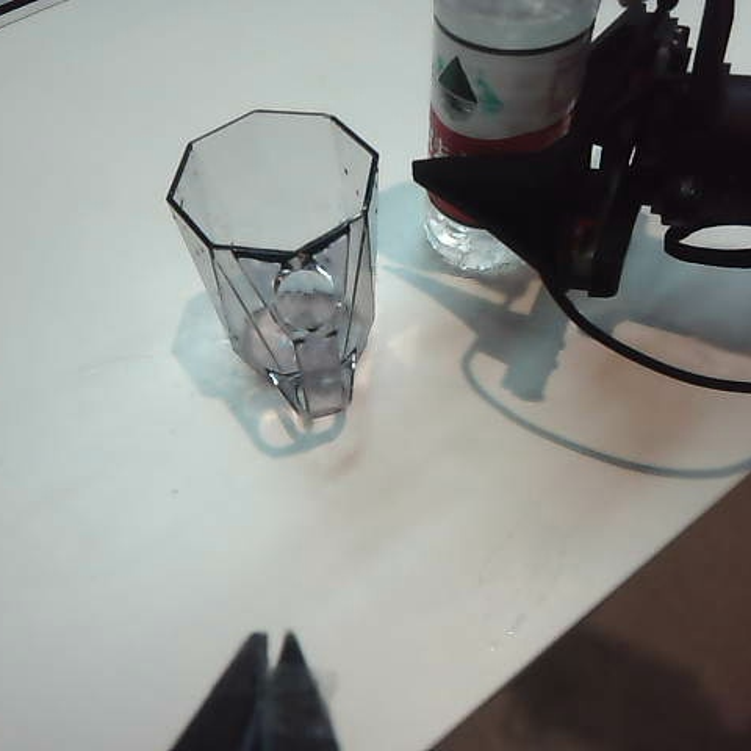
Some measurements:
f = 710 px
**Question:** how far is the mug @ (282, 260) away from the gripper tips
Give it in inches. Reply in plain English.
**Answer:** The mug @ (282, 260) is 6.7 in away.

**Question:** need the TCP aimed at the bottle @ (506, 111), camera frame up or down? Reply in plain English.
**Answer:** Up, in its own frame.

**Question:** how far left or right do the fingers have to go to be in line with the bottle @ (506, 111)
Give it in inches. Reply in plain English.
**Answer:** Something like 2.8 in to the right.

**Question:** How much farther forward along the tool axis is the bottle @ (506, 111) than the fingertips? Give it in inches. Reply in plain English.
**Answer:** 9.3 in or so.

